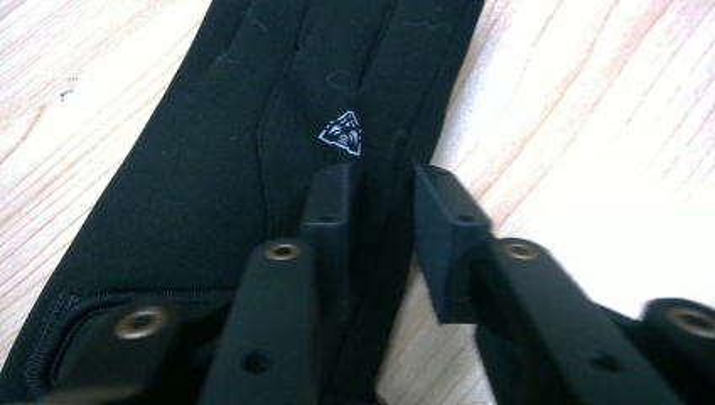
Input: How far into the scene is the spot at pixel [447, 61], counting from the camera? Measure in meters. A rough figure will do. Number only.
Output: 0.11
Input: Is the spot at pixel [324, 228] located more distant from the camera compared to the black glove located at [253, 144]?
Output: nope
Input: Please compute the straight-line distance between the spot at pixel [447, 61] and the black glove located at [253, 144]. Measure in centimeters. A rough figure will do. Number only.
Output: 6
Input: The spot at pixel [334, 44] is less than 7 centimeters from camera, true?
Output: nope
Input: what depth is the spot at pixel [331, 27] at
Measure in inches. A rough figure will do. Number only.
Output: 5
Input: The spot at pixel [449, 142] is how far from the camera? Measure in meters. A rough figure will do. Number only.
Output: 0.11
